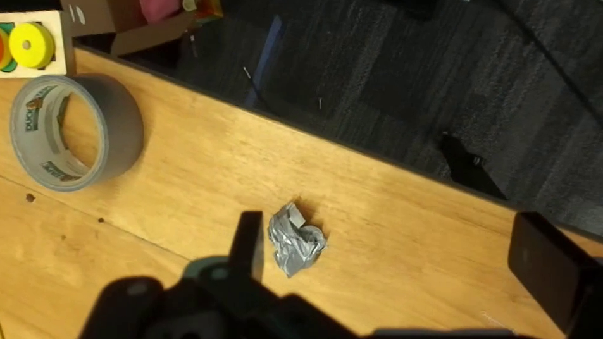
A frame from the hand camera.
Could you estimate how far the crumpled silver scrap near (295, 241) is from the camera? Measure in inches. Looks like 14.3 inches.
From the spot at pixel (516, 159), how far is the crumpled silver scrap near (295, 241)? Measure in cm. Around 102.1 centimeters, point to point.
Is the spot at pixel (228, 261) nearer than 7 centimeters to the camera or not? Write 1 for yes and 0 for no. 0
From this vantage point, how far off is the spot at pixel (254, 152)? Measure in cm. Roughly 37.7 centimeters.
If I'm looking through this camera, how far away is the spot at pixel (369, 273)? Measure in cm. Around 37.0 centimeters.
